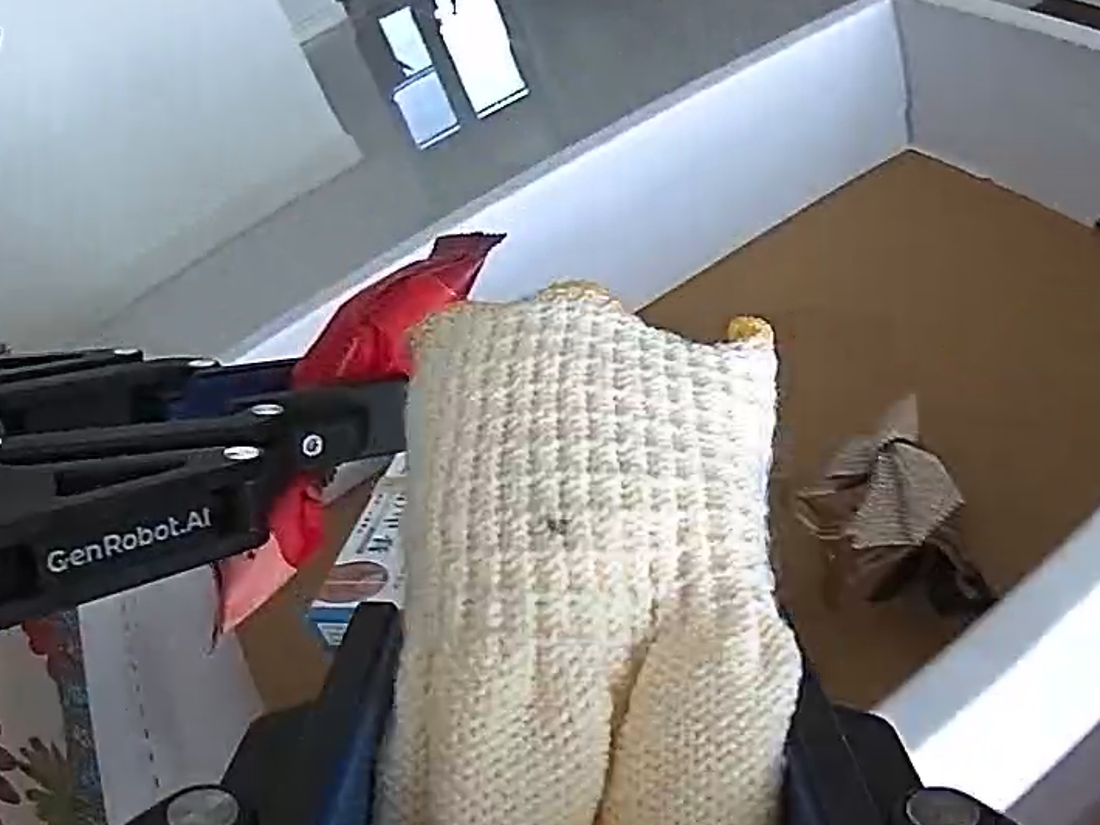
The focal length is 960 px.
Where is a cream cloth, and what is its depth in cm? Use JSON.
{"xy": [577, 787], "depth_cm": 9.6}
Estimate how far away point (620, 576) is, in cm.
10.5
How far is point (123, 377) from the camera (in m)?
0.22
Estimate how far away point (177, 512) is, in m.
0.15
